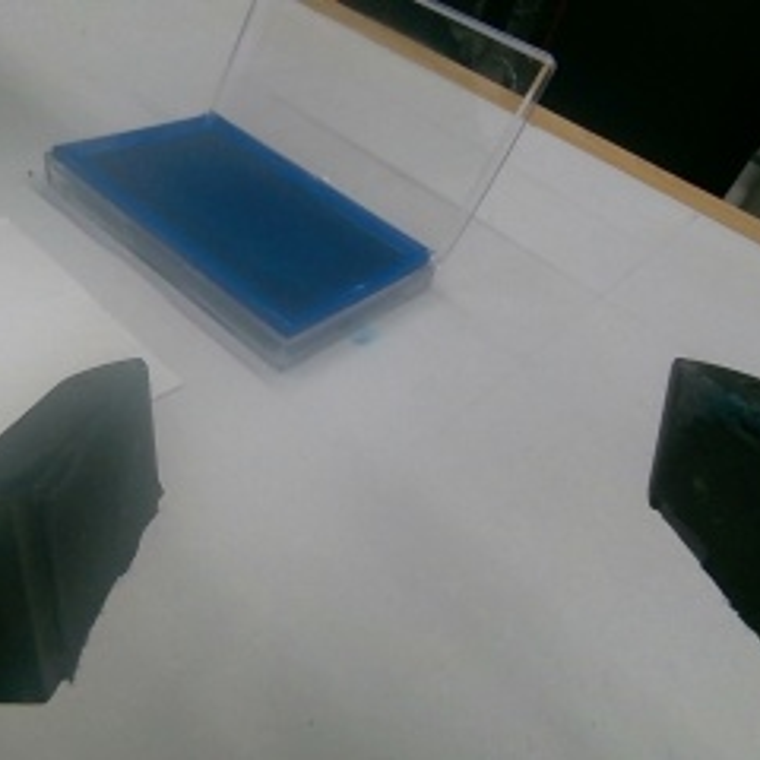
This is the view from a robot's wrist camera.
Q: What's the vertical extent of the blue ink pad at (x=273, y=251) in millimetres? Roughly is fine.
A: 15
